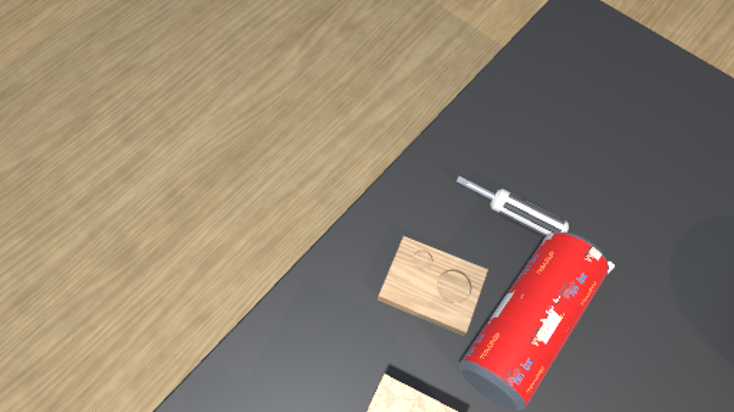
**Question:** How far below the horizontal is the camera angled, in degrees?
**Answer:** Around 65 degrees.

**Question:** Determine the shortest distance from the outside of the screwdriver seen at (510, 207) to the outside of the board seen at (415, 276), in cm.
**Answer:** Around 5 cm.

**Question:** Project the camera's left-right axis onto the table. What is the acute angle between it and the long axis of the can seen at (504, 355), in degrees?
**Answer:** Around 53 degrees.

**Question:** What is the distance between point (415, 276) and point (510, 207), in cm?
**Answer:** Around 10 cm.

